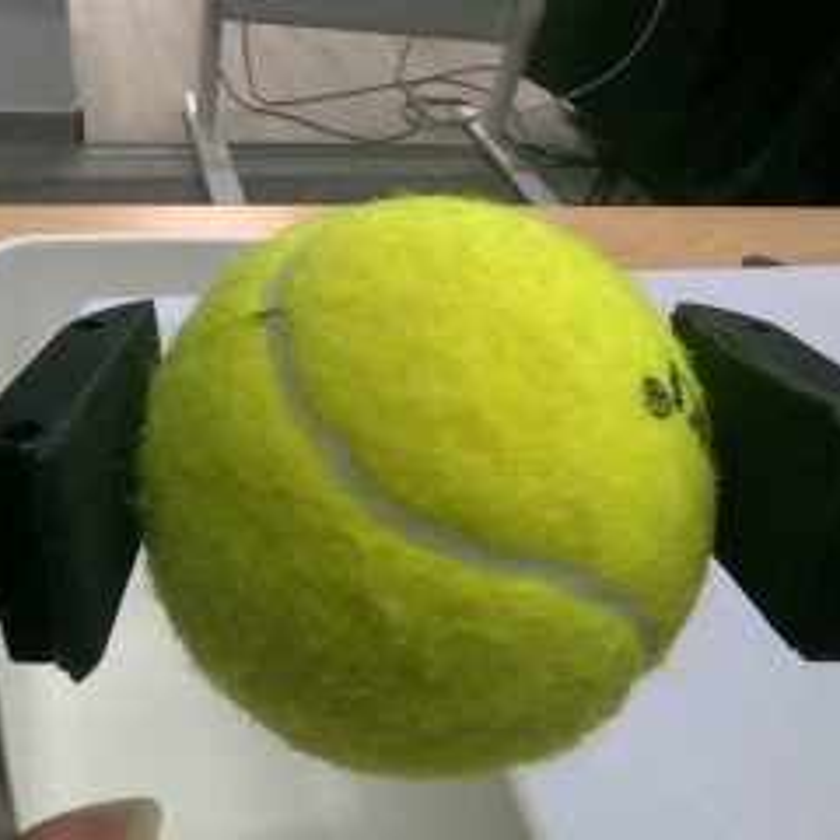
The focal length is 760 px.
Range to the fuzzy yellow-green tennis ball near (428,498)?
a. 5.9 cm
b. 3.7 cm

a.

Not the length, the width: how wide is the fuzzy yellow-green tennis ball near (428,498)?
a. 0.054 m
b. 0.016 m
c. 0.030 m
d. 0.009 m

a.

